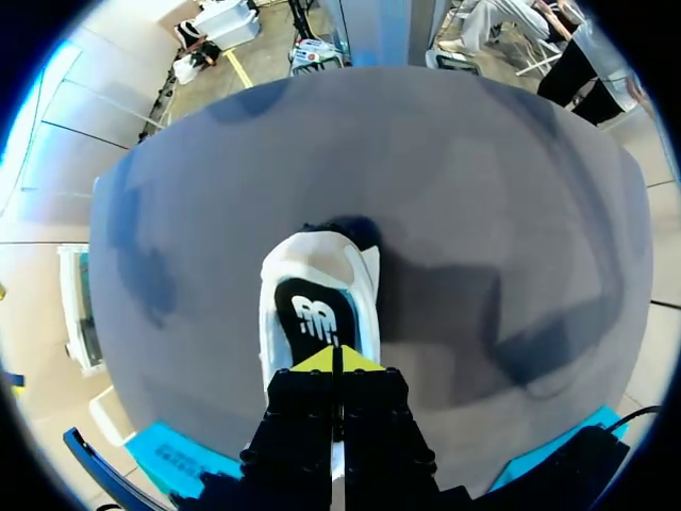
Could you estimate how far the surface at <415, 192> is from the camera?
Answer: Around 0.218 m.
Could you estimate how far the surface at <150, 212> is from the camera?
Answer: Around 0.281 m.
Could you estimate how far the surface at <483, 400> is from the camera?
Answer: Around 0.206 m.
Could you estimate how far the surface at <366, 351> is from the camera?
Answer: Around 0.143 m.
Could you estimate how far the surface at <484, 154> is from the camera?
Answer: Around 0.203 m.
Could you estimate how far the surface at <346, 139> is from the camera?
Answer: Around 0.229 m.
